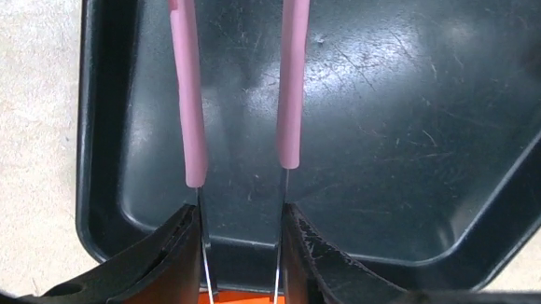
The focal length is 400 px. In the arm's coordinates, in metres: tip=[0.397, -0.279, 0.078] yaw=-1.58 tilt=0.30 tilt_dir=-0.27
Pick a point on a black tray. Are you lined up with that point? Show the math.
Black tray: pixel (480, 47)
Going straight down, the gripper lands at: (237, 133)
Error right in the picture ~ 0.112 m
Error up in the picture ~ 0.043 m
Picture right, in the arm's axes = (cos(yaw), sin(yaw)) = (cos(-1.58), sin(-1.58)) = (-0.009, -1.000)
Picture up, in the arm's axes = (-sin(yaw), cos(yaw)) = (1.000, -0.009)
Move = error right * picture right + error up * picture up = 0.112 * (-0.009, -1.000) + 0.043 * (1.000, -0.009) = (0.042, -0.112) m
Target = tip + move = (0.397, -0.279) + (0.042, -0.112) = (0.439, -0.391) m
Distance to move = sqrt(0.042**2 + (-0.112)**2) = 0.120 m
Lined up (within 0.02 m)? 0.120 >= 0.02, so no
